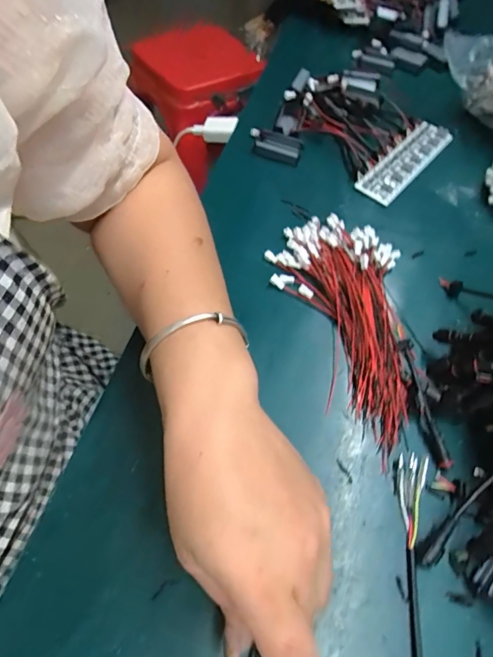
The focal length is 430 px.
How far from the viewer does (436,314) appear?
36.7 cm

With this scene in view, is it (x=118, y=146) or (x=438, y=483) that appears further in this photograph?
(x=438, y=483)

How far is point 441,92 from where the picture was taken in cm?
51.8

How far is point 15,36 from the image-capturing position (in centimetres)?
16.4

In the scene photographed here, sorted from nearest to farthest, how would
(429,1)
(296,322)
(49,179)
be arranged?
(49,179), (296,322), (429,1)

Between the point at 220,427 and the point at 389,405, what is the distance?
0.503 ft

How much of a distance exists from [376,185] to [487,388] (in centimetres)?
25.4

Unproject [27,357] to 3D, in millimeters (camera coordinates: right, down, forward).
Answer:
(-108, 14, 216)

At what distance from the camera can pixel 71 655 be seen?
9.14 inches

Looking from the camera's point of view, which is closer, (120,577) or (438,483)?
(120,577)

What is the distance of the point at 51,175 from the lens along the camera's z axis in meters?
0.230

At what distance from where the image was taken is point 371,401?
0.316 metres

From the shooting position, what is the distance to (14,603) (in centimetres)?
24.5

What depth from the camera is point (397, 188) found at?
1.485 feet

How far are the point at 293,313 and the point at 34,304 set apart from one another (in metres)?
0.212

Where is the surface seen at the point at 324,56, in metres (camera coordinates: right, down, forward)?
(0.147, -0.510, 0.775)

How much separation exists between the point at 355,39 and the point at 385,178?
36.7 cm

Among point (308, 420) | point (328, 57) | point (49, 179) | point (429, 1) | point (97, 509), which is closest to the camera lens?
point (49, 179)

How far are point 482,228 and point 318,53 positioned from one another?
1.820 feet

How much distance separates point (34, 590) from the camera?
24.8 cm

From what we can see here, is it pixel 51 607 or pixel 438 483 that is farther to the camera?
pixel 438 483

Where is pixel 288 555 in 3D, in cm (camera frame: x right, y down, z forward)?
(1.8, 9.5, 18.3)

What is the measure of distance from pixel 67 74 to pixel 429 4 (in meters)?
0.684
